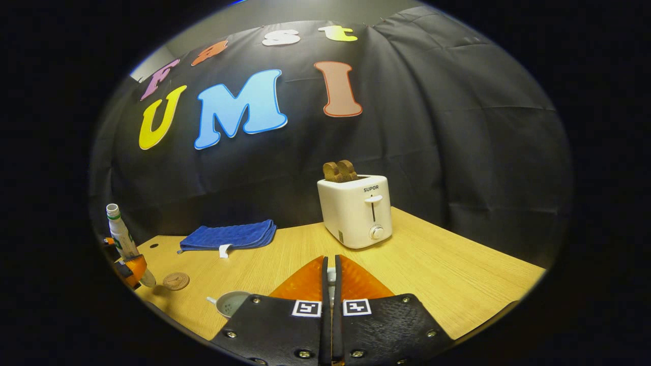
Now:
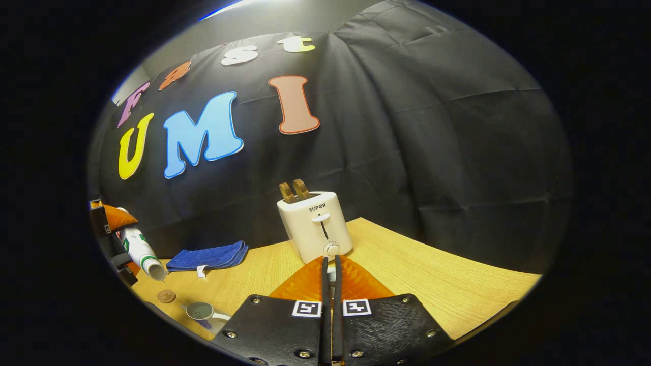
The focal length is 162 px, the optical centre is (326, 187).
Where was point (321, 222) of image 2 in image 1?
[372, 204]
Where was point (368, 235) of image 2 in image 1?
[404, 223]
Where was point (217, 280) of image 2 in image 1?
[242, 261]
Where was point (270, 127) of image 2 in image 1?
[313, 108]
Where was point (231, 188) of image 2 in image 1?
[267, 164]
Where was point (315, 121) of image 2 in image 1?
[358, 108]
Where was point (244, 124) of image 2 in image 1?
[288, 102]
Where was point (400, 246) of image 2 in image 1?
[437, 235]
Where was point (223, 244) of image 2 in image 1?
[249, 222]
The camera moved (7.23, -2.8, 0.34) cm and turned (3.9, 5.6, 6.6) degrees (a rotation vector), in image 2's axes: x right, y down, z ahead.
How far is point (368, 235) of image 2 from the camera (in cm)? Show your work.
Match in image 1: (404, 223)
Lens distortion: too large to triangulate
Depth by eye ~ 39.9 cm
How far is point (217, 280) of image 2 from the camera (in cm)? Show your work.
Match in image 1: (242, 261)
Lens distortion: too large to triangulate
Depth by eye ~ 27.6 cm
